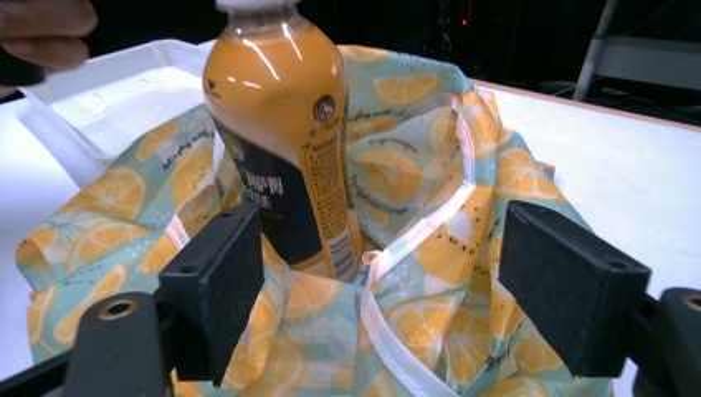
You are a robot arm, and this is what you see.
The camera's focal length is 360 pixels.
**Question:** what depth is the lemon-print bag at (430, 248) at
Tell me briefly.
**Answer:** Close to 141 mm.

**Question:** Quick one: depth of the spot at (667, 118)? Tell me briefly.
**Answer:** The spot at (667, 118) sits about 1545 mm away.

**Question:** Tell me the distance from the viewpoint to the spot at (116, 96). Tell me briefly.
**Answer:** 478 mm.

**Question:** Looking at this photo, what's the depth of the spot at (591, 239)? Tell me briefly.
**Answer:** 74 mm, roughly.

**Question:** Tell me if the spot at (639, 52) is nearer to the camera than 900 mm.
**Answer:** No.

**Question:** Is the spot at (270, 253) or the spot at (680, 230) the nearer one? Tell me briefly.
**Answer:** That would be the spot at (270, 253).

